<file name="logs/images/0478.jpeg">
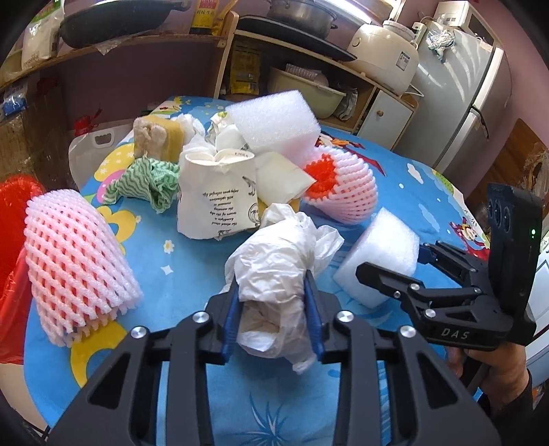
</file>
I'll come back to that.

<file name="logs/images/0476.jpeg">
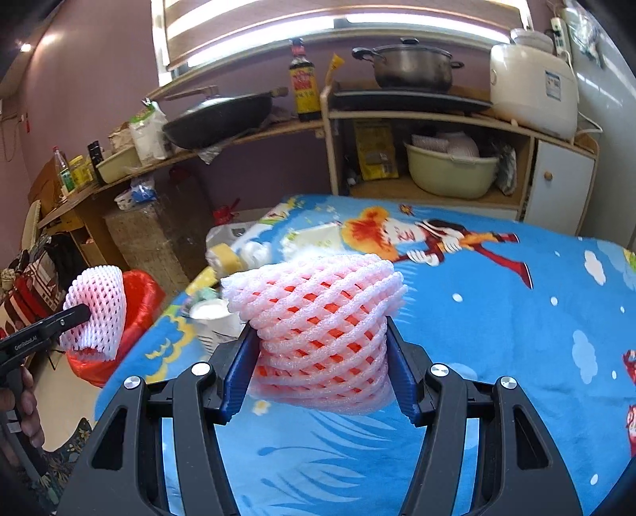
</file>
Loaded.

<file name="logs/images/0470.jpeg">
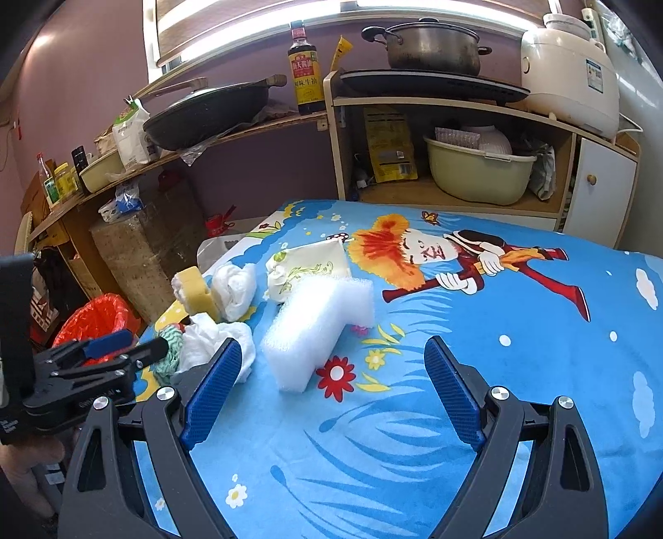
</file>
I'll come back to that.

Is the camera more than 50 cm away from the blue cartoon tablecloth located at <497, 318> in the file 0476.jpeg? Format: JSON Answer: {"estimate": false}
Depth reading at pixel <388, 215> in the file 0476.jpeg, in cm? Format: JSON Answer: {"estimate_cm": 44.9}
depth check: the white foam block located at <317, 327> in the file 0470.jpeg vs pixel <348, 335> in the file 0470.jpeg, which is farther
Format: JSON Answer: {"estimate": "pixel <348, 335> in the file 0470.jpeg"}
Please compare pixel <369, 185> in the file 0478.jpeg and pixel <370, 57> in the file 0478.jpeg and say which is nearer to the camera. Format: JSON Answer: {"estimate": "pixel <369, 185> in the file 0478.jpeg"}
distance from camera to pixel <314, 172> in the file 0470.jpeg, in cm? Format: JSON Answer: {"estimate_cm": 74.8}
